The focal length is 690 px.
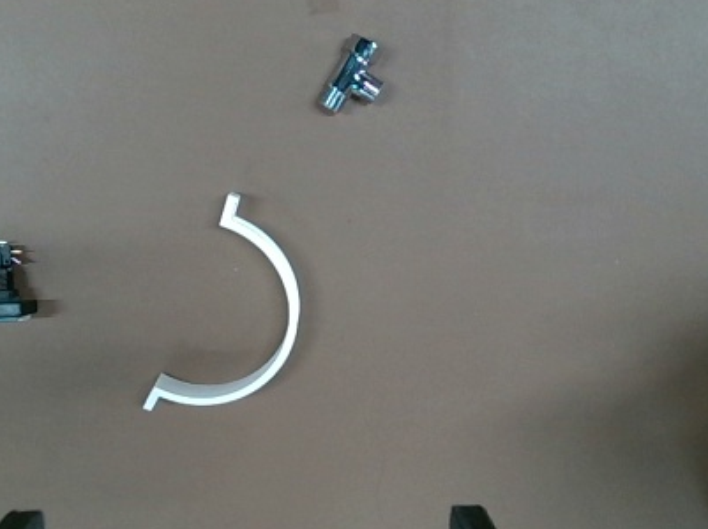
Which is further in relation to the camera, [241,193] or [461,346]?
[461,346]

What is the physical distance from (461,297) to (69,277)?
0.324 meters

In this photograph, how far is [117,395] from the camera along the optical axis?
1.881 feet

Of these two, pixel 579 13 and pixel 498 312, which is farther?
pixel 498 312

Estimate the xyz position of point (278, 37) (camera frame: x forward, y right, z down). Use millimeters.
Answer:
(520, -58, -174)

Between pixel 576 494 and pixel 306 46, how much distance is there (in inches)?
17.41

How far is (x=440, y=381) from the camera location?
584 mm

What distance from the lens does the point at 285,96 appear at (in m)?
0.529

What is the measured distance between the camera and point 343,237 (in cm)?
55.5

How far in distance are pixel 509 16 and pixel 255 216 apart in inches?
9.72

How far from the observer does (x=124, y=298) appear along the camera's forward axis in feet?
1.825

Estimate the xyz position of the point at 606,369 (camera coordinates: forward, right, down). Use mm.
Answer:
(588, 209, 88)

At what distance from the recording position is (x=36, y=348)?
56.1cm

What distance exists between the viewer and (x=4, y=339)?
0.559 meters

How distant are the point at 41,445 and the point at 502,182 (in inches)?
17.80

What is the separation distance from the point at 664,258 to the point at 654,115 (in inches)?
4.49

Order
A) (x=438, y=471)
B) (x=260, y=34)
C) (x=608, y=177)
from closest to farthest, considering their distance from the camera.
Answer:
1. (x=260, y=34)
2. (x=608, y=177)
3. (x=438, y=471)

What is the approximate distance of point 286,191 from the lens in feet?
1.787

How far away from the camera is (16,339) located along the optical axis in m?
0.559

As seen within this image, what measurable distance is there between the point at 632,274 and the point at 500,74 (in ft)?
0.637

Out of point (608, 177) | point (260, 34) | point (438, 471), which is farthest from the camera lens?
point (438, 471)

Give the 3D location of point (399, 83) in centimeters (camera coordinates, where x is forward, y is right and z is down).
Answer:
(53.2, 3.5, -13.9)
